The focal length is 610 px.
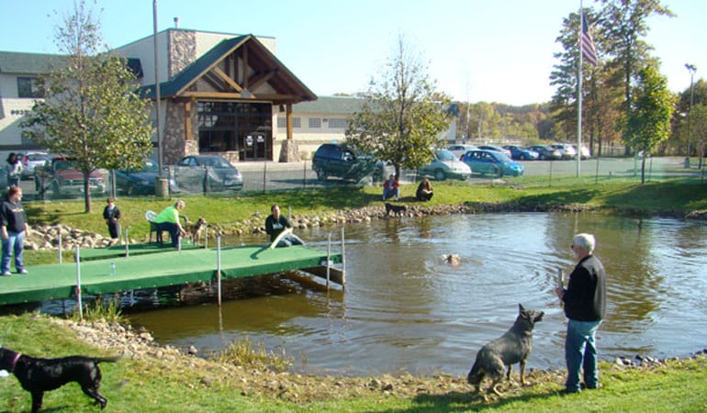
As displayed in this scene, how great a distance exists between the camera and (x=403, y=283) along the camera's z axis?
46.6 ft

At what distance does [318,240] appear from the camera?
2047 centimetres

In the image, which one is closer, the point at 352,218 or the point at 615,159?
the point at 352,218

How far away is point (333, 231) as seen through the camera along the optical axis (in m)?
22.4

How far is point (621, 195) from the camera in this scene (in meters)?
28.8

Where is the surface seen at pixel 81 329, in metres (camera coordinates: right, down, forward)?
(-4.49, 2.02, 10.09)

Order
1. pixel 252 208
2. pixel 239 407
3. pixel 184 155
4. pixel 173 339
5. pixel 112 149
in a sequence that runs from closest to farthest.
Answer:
pixel 239 407
pixel 173 339
pixel 112 149
pixel 252 208
pixel 184 155

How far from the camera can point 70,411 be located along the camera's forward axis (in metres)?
6.58

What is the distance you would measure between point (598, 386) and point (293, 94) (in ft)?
122

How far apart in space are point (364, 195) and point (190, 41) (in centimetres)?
2215

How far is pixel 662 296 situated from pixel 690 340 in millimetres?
2783

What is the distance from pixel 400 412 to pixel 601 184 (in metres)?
27.5

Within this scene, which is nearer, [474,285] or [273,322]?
[273,322]

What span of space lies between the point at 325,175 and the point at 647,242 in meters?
15.6

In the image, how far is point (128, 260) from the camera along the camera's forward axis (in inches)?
532

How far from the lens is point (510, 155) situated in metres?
54.2

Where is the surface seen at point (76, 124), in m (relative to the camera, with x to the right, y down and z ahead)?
(-8.98, -2.67, 19.81)

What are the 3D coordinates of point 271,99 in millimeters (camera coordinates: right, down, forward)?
(-5675, -7387, 42188)

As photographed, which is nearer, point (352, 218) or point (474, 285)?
point (474, 285)

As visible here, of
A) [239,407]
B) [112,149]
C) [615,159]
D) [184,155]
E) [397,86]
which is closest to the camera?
[239,407]

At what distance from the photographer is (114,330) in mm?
10625

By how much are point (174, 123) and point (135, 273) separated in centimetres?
2980

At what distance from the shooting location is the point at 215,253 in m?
14.3
